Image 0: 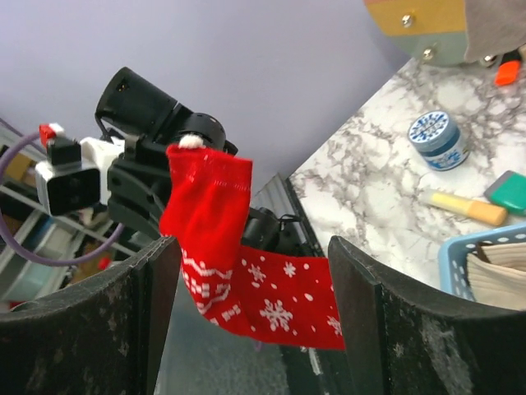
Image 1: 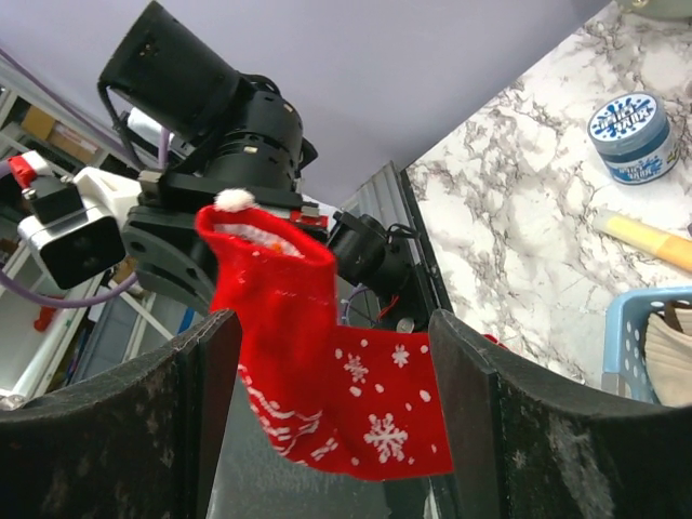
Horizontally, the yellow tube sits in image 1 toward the right.
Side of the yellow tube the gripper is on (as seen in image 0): left
